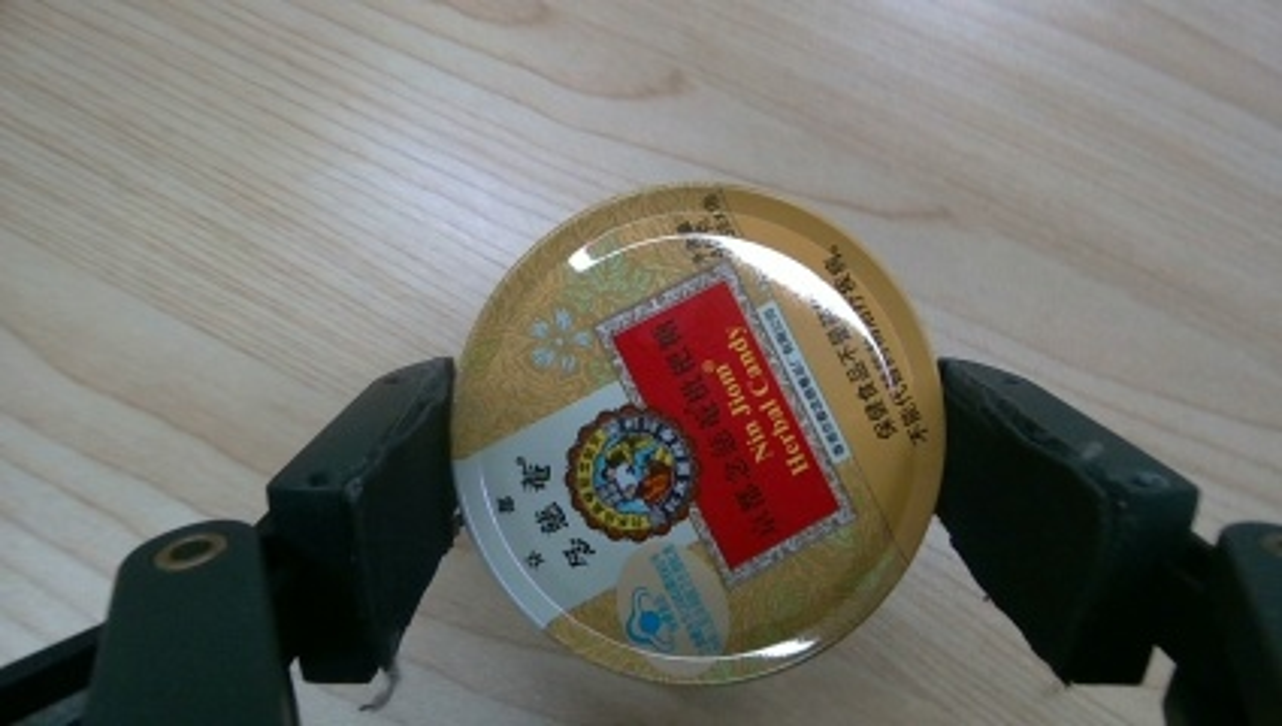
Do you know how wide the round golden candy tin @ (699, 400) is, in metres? That'd be about 0.063 metres.
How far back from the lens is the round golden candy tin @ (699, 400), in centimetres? 8.4 centimetres.
